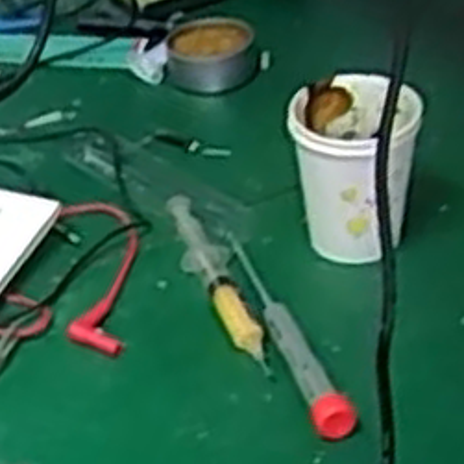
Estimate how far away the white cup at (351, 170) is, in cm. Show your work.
Edge pixels: (354, 73), (354, 266)
Actual span ≈ 11.2 cm
Span in pixels = 266 - 73 = 193 px
Focal length ≈ 1290 px
Depth = focal length × actual span / span in pixels = 1290 × 11.2 / 193 = 74.9 cm
